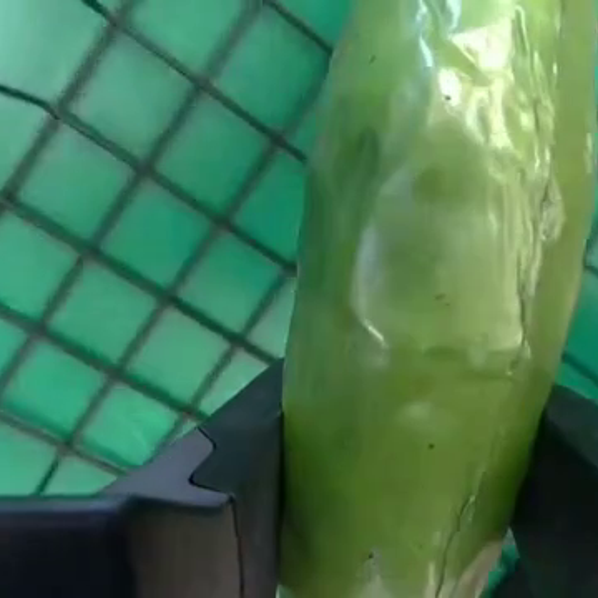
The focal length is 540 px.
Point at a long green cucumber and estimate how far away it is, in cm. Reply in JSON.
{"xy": [431, 249], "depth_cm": 6.4}
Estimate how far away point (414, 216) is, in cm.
6.3
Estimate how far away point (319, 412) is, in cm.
7.3
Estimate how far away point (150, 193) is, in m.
0.154
